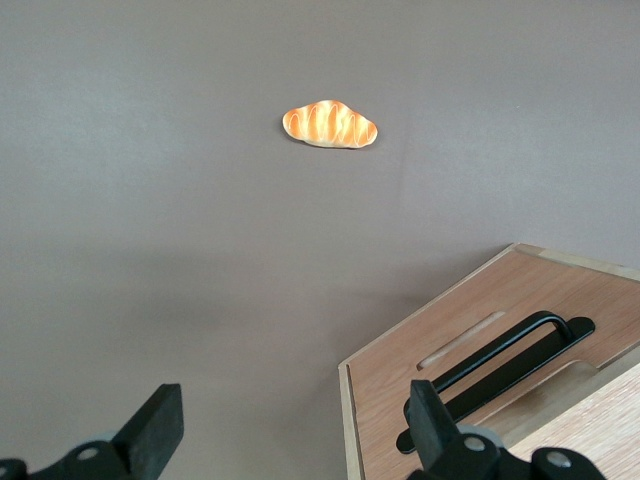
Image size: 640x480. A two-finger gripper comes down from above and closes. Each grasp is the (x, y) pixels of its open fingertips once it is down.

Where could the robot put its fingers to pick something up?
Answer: [[331, 96], [331, 155]]

